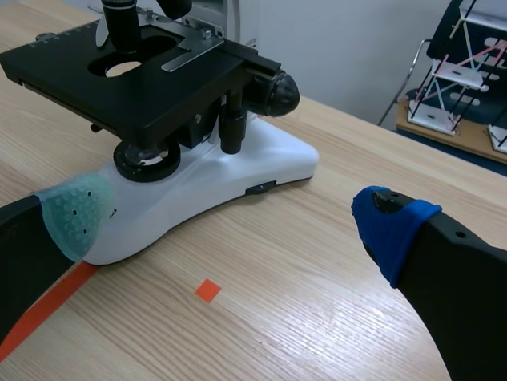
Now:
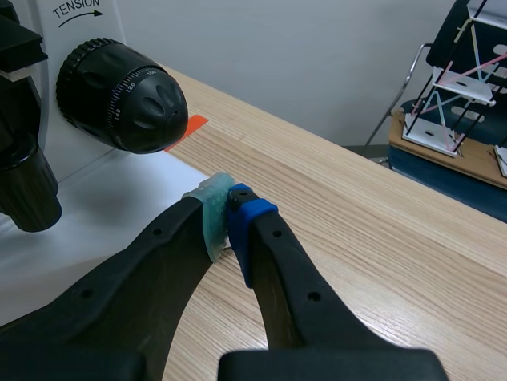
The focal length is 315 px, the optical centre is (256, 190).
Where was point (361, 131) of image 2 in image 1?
[370, 118]
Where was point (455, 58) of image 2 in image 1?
[450, 51]
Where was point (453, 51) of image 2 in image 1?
[449, 45]
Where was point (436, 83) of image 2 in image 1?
[435, 73]
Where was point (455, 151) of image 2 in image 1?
[453, 130]
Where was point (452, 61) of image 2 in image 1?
[447, 54]
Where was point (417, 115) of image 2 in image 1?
[420, 101]
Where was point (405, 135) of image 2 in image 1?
[410, 119]
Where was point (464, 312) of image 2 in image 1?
[451, 214]
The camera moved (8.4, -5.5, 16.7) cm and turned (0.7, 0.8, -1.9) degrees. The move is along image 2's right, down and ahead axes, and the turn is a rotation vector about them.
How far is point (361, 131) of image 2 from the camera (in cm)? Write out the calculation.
Same point in image 1: (370, 118)
Lens distortion: small
Without the rotation = (370, 118) rotated by (-0.7, -0.8, 1.9) degrees = (367, 126)
Parallax in x = 367 - 361 = 6 px, too small to triangulate
Depth ≈ 128.4 cm
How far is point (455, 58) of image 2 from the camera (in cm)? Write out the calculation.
Same point in image 1: (450, 51)
Lens distortion: small
Without the rotation = (450, 51) rotated by (-0.7, -0.8, 1.9) degrees = (447, 63)
Parallax in x = 447 - 455 = -8 px, too small to triangulate
Depth ≈ 84.8 cm
